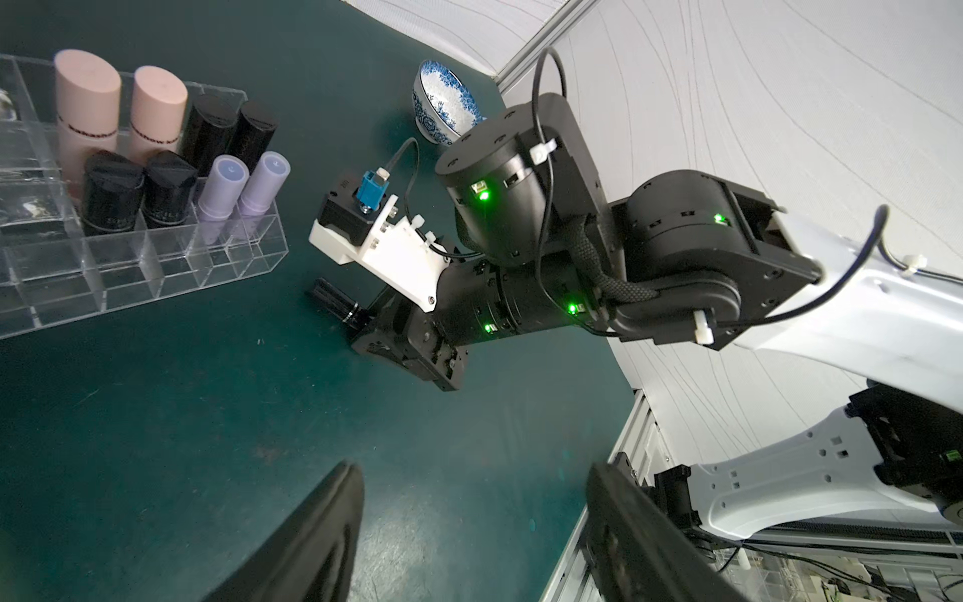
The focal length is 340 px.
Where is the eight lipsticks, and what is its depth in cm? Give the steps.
Pixel: (168, 182)
Endpoints: (163, 226), (174, 75)
Size in the image = sqrt((174 - 163)**2 + (226 - 75)**2) = 151 px
Real size ~ 7.5 cm
Distance from the camera = focal length * real size / size in the image = 340 * 7.5 / 151 = 16.9 cm
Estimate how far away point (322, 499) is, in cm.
7.7
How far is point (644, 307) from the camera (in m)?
0.161
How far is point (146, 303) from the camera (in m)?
0.207
